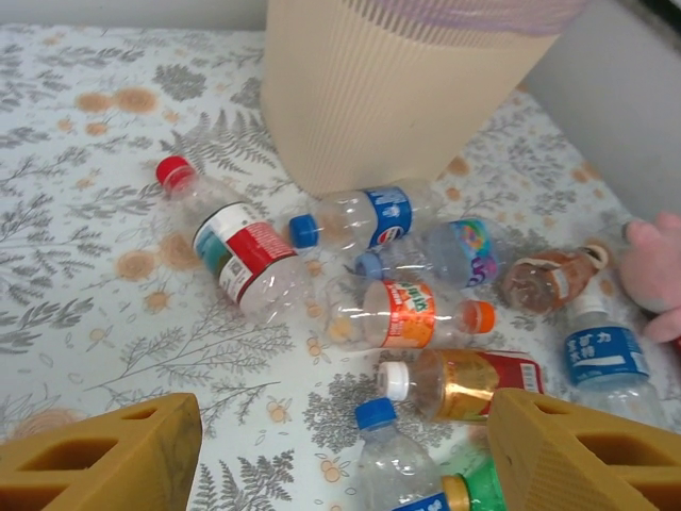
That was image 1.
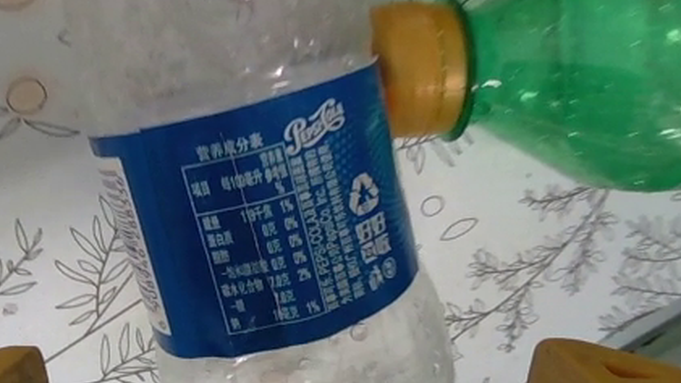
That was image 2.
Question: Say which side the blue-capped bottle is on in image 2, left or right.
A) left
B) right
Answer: A

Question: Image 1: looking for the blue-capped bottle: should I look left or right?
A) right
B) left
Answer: A

